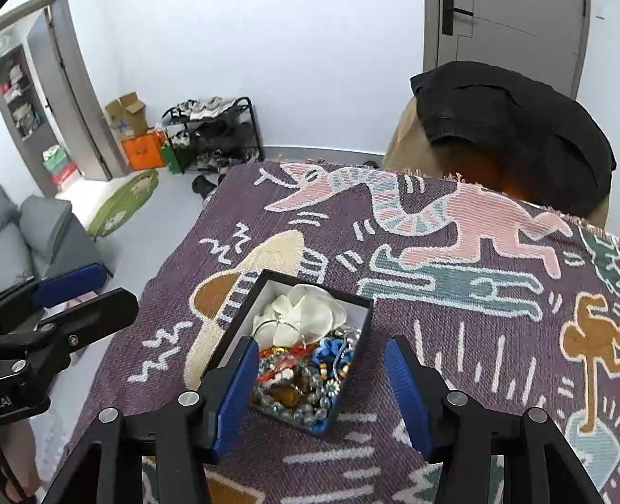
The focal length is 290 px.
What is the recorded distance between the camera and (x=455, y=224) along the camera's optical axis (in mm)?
346

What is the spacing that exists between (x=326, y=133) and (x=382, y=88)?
1.517 ft

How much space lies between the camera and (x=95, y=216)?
6.096 ft

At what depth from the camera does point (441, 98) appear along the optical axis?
17.83 inches

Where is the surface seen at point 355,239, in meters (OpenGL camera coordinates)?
(0.055, 0.016, -0.350)

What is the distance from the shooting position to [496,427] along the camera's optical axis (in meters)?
0.061

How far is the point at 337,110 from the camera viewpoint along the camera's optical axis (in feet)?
5.086

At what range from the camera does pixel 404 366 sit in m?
0.095

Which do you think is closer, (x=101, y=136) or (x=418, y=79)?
(x=418, y=79)

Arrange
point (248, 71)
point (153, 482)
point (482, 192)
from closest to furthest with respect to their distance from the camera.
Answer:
point (153, 482)
point (482, 192)
point (248, 71)

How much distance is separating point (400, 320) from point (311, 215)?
0.613 ft

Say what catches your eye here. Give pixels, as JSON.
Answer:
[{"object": "box", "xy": [364, 316]}, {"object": "grey sofa", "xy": [22, 238]}]

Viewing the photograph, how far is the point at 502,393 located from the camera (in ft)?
0.660

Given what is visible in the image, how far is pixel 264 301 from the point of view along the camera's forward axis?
258 mm

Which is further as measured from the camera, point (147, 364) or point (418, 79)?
point (418, 79)

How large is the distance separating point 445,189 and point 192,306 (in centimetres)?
36.0

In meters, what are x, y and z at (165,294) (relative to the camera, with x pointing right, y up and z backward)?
(-0.175, -0.049, -0.317)

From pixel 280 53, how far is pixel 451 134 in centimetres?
135.7
